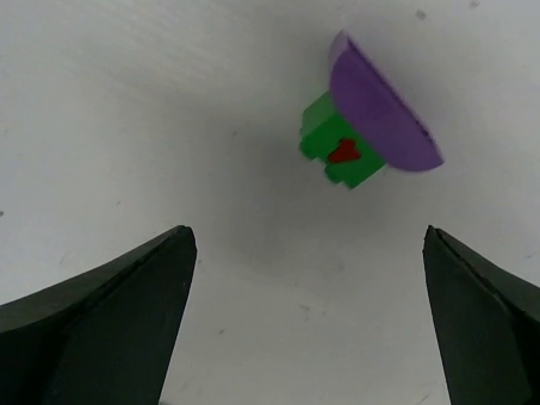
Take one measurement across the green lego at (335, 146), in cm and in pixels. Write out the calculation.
Real size ≈ 4.2 cm
Endpoints: (305, 110), (363, 181)
Size in pixels = √((363 − 305)² + (181 − 110)²) = 92 px
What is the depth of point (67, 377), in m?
0.08
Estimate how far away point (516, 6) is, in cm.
19.4
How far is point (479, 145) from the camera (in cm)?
22.6
